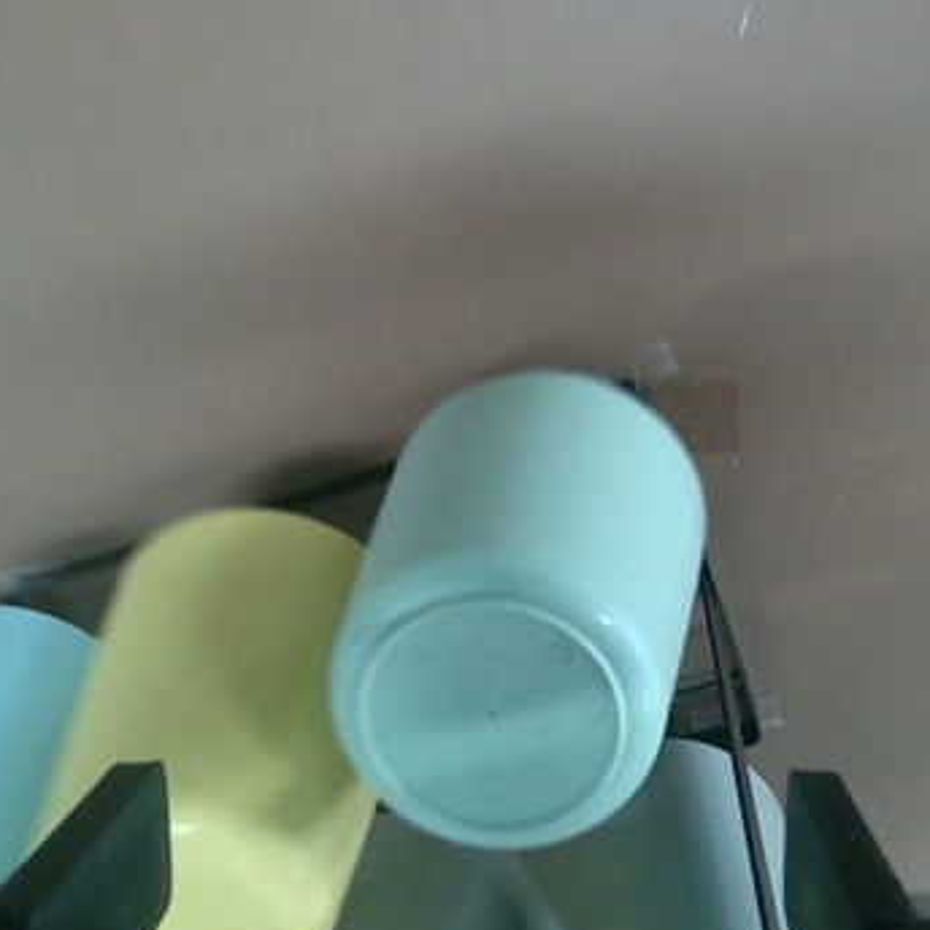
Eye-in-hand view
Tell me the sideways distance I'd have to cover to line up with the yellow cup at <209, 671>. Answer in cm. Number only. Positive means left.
6
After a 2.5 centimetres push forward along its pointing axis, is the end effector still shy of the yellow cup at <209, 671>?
yes
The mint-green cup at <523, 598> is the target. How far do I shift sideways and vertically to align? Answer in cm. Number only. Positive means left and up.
(-1, 3)
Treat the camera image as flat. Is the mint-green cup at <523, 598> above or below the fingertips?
above
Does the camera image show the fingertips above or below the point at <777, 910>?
above
